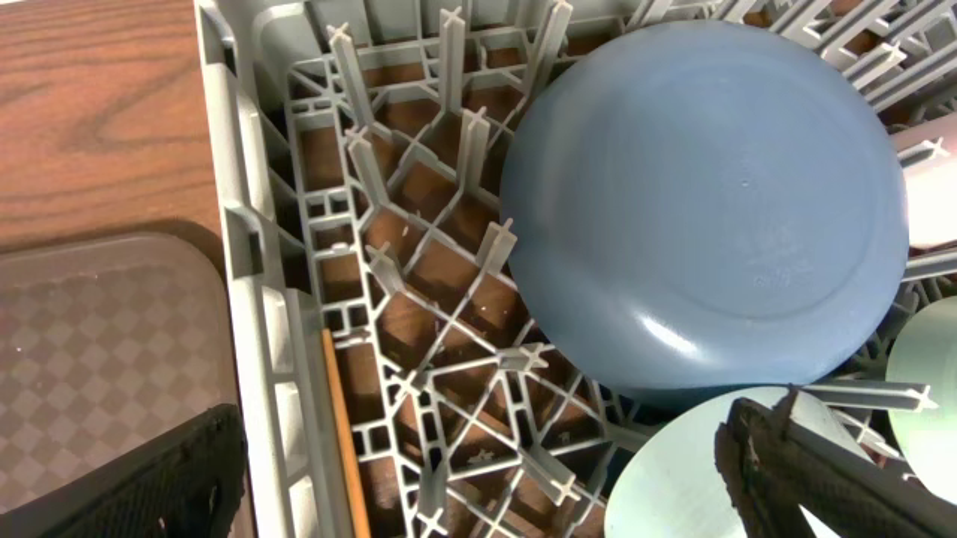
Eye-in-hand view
What's the straight-line gap from fingertip to the light blue bowl at pixel x=703, y=196?
0.158 metres
What about the mint-green bowl at pixel x=688, y=478, within 0.09 metres of the jaw tips?
No
Camera-to-grey rack at pixel x=247, y=269 range?
0.195 metres
Looking down from my wrist, is the wooden stick at pixel x=341, y=435 off to my left?
Yes
Measured only along the gripper's pointing direction, how far away from the fingertips is the wooden stick at pixel x=341, y=435?
0.119 metres
